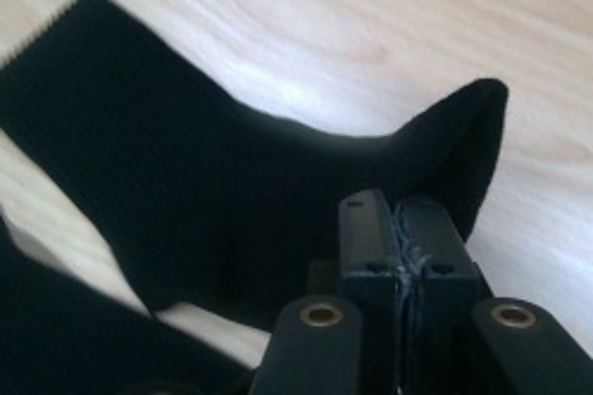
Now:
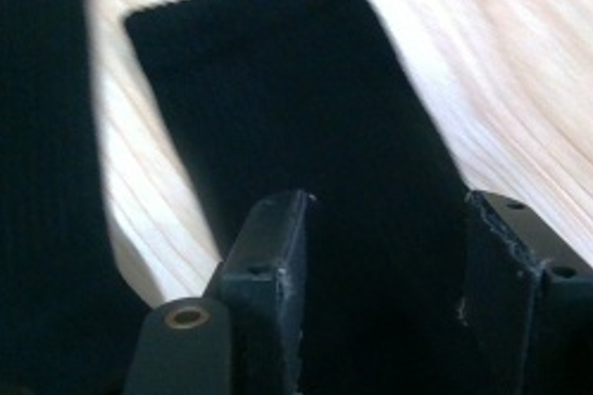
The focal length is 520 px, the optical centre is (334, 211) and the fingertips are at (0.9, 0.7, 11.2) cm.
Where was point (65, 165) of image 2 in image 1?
out of view
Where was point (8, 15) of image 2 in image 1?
out of view
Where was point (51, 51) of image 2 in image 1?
out of view
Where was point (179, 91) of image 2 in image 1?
[21, 123]
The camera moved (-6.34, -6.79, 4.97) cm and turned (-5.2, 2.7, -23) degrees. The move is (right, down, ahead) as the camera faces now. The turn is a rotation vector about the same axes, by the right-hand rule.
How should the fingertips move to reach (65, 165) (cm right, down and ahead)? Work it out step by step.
Match in image 1: out of view, so can't triangulate
Depth ≈ 14.4 cm
Right of the camera = (x − centre x) × depth / focal length = (65 − 334) × 14.4 / 520 = -7.4 cm
Down from the camera = (y − centre y) × depth / focal length = (165 − 211) × 14.4 / 520 = -1.3 cm
From the fingertips = (right, down, depth) − fingertips = (-7.4, -1.3, 14.4) − (0.9, 0.7, 11.2) = (-8.3, -2.0, 3.2) cm
Between the fingers? no
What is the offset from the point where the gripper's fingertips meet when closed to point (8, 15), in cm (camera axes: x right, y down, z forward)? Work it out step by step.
Match in image 1: out of view, so can't triangulate
Depth ≈ 14.9 cm
Right of the camera ≈ -9.5 cm
Down from the camera ≈ -5.7 cm
From the fingertips = (right, down, depth) − fingertips = (-9.5, -5.7, 14.9) − (0.9, 0.7, 11.2) = (-10.4, -6.4, 3.7) cm
Between the fingers? no
